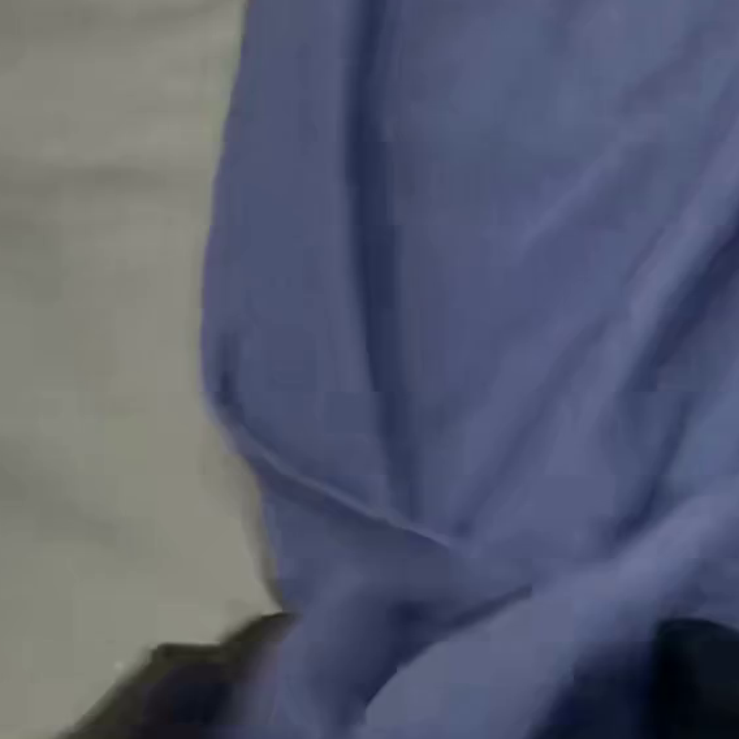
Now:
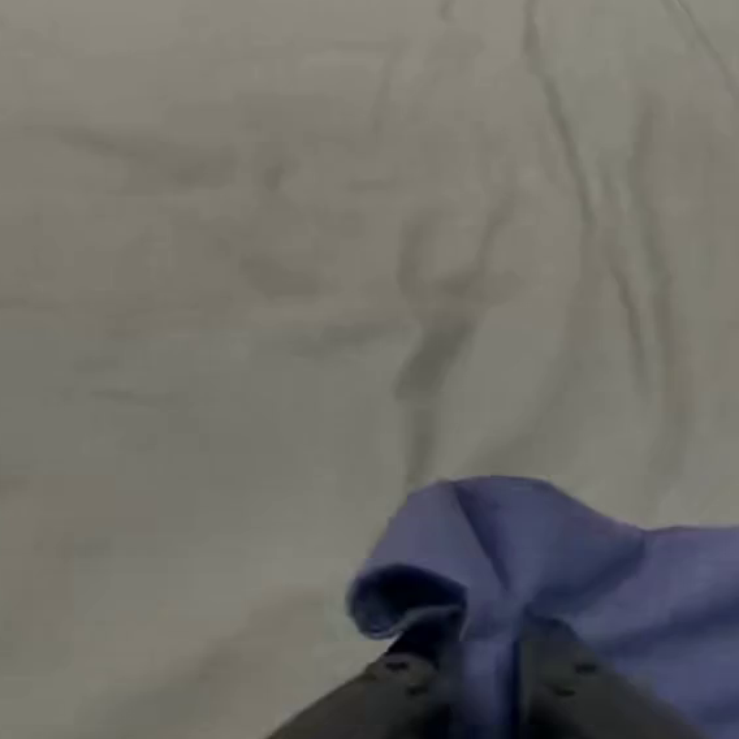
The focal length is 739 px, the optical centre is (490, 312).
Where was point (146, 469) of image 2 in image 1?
out of view
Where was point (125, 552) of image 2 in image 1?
out of view
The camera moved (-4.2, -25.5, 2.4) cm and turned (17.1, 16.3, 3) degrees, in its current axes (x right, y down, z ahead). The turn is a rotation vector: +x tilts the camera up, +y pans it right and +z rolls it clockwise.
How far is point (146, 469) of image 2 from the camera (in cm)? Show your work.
Same point in image 1: out of view, so can't triangulate
Depth: about 24.3 cm
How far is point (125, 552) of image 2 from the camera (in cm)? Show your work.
Same point in image 1: out of view, so can't triangulate
Depth: about 22.4 cm
